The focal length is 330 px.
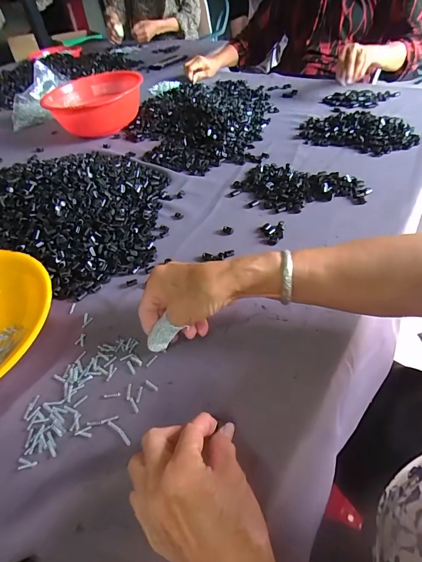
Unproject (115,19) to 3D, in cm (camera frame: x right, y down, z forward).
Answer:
(-41.4, -113.3, 144.8)

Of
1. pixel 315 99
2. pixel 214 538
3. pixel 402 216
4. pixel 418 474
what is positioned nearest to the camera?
pixel 214 538

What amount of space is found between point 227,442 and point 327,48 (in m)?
1.134

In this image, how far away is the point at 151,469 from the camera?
244 mm

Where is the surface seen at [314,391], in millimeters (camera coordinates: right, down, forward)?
(103, 110, 334)

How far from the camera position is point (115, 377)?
0.352 m

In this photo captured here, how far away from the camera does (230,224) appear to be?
0.515m

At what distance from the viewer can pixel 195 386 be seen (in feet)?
1.104

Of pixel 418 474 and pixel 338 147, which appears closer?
pixel 418 474

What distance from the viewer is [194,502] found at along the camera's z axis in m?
0.216

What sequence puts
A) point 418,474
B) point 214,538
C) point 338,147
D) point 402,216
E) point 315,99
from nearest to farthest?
point 214,538, point 418,474, point 402,216, point 338,147, point 315,99

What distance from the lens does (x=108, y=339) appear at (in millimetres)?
389

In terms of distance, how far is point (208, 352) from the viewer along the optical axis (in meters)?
0.357

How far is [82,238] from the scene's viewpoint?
47.6 centimetres

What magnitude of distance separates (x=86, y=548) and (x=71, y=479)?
0.172 feet

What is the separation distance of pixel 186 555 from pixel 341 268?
0.245 m

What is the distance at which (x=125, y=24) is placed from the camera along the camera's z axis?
1.643 metres

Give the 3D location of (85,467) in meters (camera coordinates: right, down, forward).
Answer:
(-0.110, 0.164, 0.293)

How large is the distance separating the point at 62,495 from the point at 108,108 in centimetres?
70.1

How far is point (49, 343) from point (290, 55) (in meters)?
1.106

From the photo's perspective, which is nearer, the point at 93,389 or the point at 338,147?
the point at 93,389

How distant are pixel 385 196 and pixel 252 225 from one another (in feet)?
0.728

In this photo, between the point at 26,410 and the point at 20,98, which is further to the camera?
the point at 20,98
